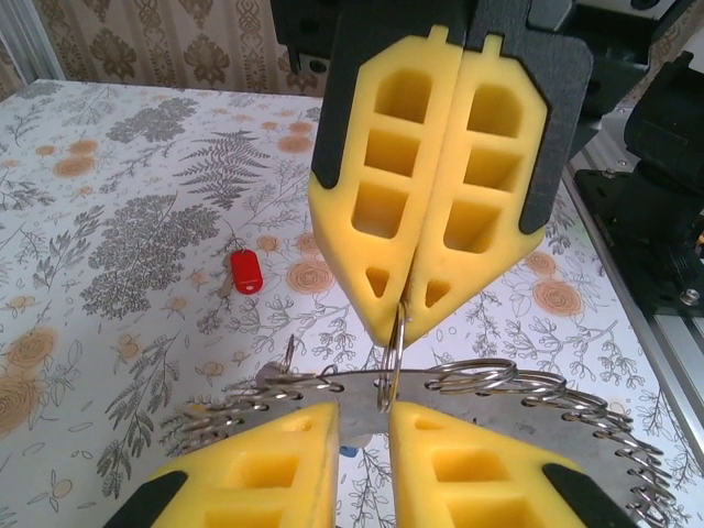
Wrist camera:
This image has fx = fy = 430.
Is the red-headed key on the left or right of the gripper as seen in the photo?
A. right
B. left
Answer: B
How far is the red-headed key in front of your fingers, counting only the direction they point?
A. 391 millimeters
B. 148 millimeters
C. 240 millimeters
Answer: C
